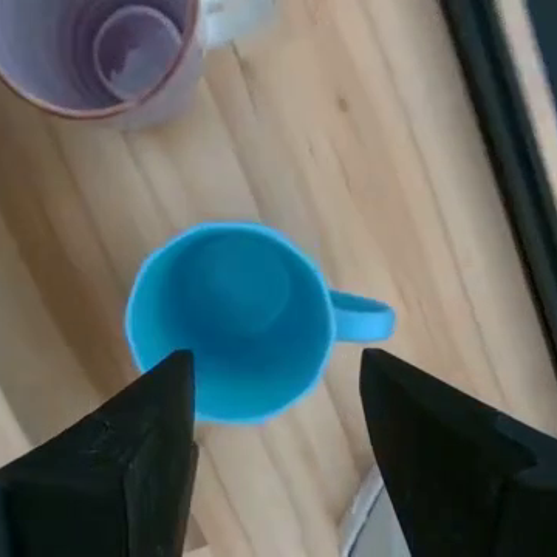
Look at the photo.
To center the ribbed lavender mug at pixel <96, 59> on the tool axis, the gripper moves 87 millimeters left and 72 millimeters up.
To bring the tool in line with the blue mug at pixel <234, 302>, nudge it left.
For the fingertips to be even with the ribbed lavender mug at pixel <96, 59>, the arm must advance 204 millimeters.
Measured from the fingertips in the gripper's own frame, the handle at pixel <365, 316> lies 46 millimeters right, 37 millimeters down and 107 millimeters forward.
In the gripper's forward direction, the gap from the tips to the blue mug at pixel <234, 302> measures 184 millimeters.
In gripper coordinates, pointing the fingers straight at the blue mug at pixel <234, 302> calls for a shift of 12 millimeters left and 64 millimeters down.
